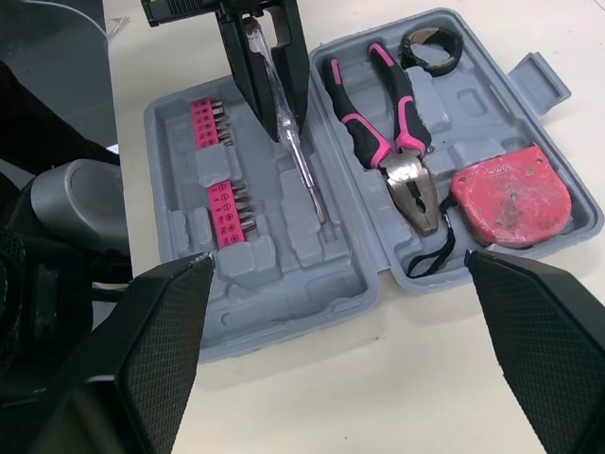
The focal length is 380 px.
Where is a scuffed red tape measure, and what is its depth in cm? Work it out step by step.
Position in the image: (511, 193)
Endpoints: (466, 219), (561, 181)
Size in the image = √((561 − 466)² + (219 − 181)²) = 102 px
True size ≈ 5.7 cm
Distance from the camera = focal length × true size / size in the image = 380 × 5.7 / 102 = 21.2 cm
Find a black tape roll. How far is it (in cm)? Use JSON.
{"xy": [431, 46], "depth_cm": 28.2}
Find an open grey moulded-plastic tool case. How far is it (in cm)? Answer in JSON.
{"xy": [308, 273], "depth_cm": 21.9}
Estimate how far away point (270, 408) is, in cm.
19.7
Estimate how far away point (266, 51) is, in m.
0.210
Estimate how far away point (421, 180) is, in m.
0.228
